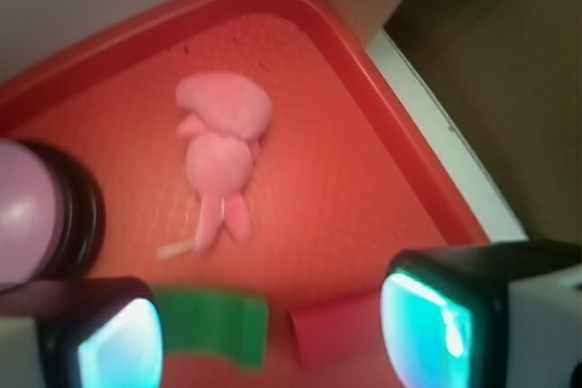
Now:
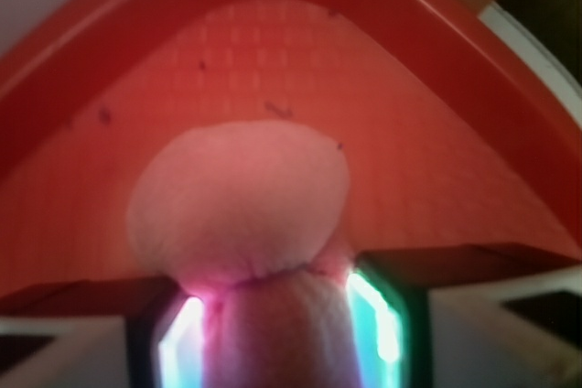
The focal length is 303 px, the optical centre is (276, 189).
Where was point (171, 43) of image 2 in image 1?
[222, 25]
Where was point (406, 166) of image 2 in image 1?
[315, 106]
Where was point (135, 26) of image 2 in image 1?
[210, 14]
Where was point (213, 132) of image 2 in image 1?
[233, 68]
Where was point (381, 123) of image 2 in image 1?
[308, 85]
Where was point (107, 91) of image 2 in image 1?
[189, 39]
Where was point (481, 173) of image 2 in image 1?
[350, 118]
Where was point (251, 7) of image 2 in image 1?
[263, 18]
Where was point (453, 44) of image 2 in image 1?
[347, 56]
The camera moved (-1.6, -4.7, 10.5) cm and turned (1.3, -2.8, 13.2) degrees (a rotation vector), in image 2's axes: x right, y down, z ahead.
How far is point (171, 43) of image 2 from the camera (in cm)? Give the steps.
In image 1: (222, 25)
Lens distortion: small
Without the rotation = (222, 25) rotated by (-1.3, 2.8, -13.2) degrees = (203, 50)
Disparity in x = 203 - 171 = 32 px
Pixels from centre = 203 - 276 = -73 px
Depth = (focal length × move right - pixels from centre × move ahead) / disparity = (303 × (-1.6) - (-73) × 10.5) / 32 = (-484.8 - (-766.5)) / 32 = 281.7 / 32 = 8.8 cm
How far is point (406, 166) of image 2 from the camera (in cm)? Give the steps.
In image 1: (315, 106)
Lens distortion: small
Without the rotation = (315, 106) rotated by (-1.3, 2.8, -13.2) degrees = (310, 104)
Disparity in x = 310 - 406 = -96 px
Pixels from centre = 310 - 276 = 34 px
Depth = (focal length × move right - pixels from centre × move ahead) / disparity = (303 × (-1.6) - 34 × 10.5) / (-96) = (-484.8 - 357) / (-96) = -841.8 / (-96) = 8.8 cm
